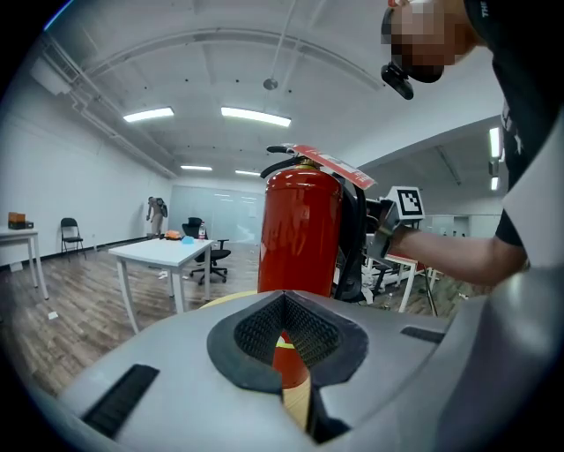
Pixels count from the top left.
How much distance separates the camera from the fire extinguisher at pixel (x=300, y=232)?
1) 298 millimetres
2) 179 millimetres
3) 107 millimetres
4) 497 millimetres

2

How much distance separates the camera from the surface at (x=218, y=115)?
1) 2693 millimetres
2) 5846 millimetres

1

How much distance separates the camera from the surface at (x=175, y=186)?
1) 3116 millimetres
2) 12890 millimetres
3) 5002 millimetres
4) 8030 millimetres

3

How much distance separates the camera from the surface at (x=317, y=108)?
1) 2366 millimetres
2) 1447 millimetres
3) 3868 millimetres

1

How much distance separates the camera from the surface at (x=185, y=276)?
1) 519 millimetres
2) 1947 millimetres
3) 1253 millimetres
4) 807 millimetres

2

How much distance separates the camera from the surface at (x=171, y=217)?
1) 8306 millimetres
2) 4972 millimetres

2

